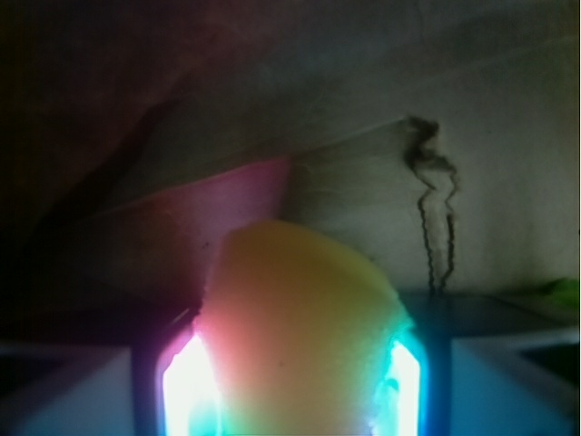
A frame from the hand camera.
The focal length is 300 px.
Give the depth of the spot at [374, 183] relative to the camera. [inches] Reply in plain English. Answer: The range from the camera to the spot at [374, 183] is 2.7 in.
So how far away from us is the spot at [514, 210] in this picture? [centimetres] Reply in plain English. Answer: Along the camera's viewing axis, the spot at [514, 210] is 6.6 cm out.
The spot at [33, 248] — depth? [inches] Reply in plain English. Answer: Seen from the camera, the spot at [33, 248] lies at a depth of 2.8 in.
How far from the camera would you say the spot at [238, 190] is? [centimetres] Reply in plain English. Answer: The distance from the camera to the spot at [238, 190] is 6.8 cm.
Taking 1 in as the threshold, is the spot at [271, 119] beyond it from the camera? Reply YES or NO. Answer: YES.
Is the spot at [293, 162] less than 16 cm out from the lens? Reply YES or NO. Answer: YES.
